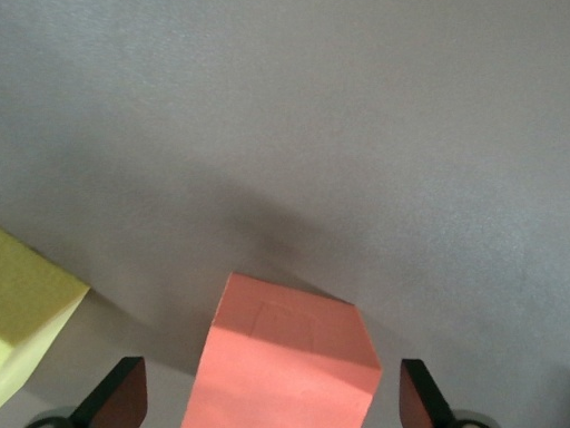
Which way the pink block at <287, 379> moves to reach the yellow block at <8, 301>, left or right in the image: left.
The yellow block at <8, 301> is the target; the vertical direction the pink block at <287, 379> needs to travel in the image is up.
